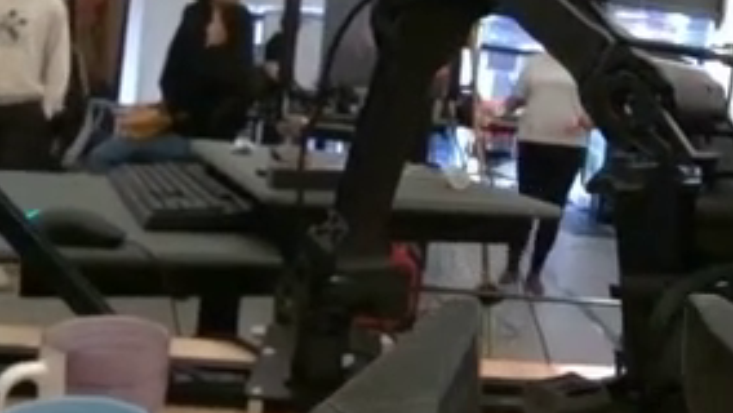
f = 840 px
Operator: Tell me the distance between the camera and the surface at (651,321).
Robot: 18.2 inches
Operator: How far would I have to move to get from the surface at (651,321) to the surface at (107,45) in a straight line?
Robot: 203.1 inches
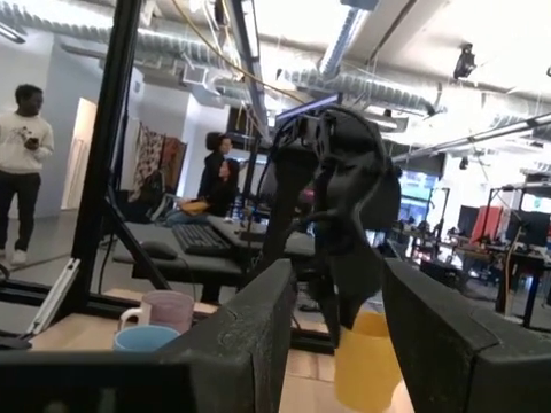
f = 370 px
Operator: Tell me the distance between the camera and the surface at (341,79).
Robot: 172.9 inches
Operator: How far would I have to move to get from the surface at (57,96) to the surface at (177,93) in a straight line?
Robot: 57.8 inches
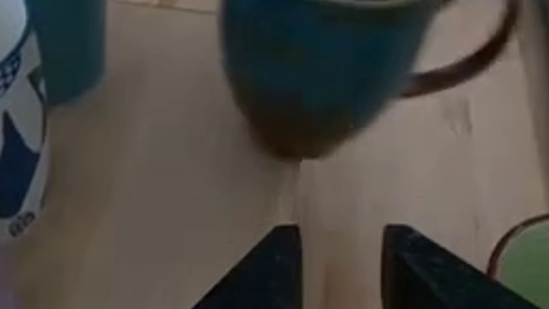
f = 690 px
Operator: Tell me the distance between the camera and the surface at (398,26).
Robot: 10.9 inches
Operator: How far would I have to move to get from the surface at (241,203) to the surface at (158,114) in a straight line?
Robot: 3.0 inches
